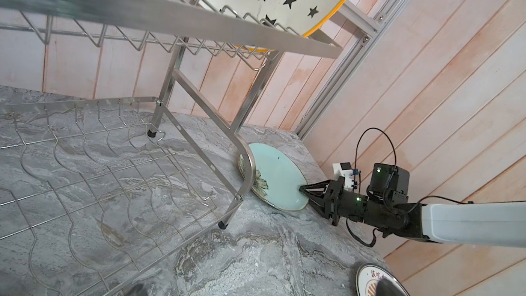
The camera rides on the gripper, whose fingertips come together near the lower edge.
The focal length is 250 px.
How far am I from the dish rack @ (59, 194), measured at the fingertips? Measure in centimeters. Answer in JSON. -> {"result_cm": 37.0}
